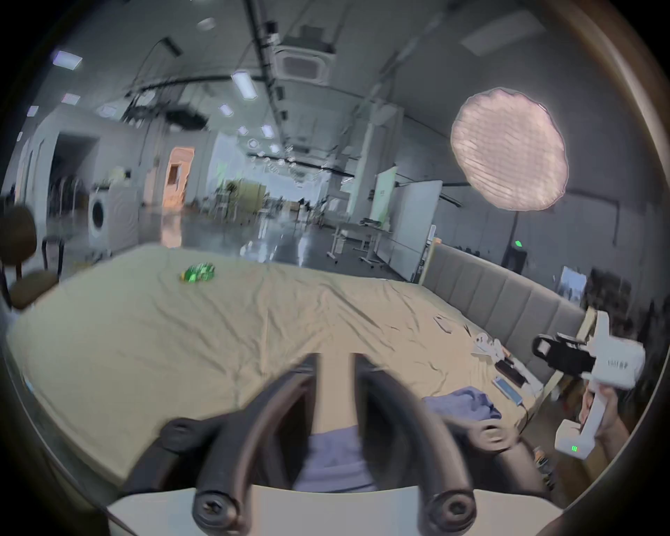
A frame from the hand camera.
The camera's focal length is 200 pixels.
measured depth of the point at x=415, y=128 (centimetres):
602
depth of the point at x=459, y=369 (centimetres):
55
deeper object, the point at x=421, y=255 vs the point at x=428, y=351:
point at x=421, y=255
